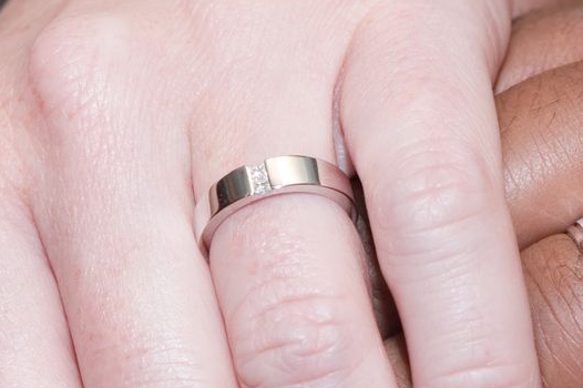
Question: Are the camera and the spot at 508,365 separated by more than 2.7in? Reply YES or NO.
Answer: YES

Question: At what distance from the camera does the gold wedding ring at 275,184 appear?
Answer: 7.0in

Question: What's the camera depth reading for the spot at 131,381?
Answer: 6.9in

